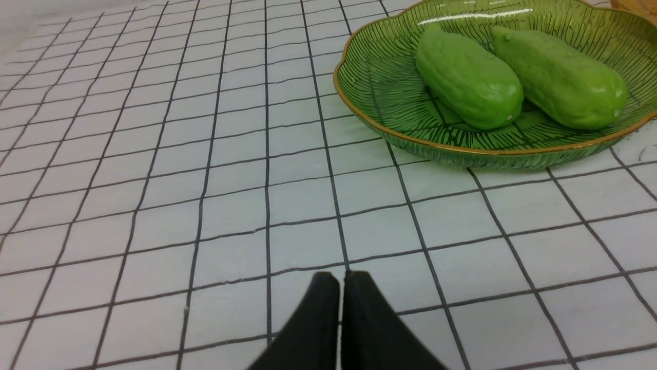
The actual distance between the spot at (x=38, y=217) and the spot at (x=28, y=141) is close to 12.4 cm.
The estimated depth of the spot at (x=355, y=316) from the camera is 9.3 cm.
The distance between the lens and the spot at (x=7, y=70) is 55.3 cm.
As for the spot at (x=303, y=35) and the spot at (x=157, y=149), the farther away is the spot at (x=303, y=35).
The spot at (x=28, y=141) sits 42.6 cm from the camera.
The distance of the spot at (x=303, y=35) from the spot at (x=355, y=316) is about 48.0 cm.
Comparing how far the spot at (x=38, y=217) and the spot at (x=486, y=264) are from the camera, the farther is the spot at (x=38, y=217).
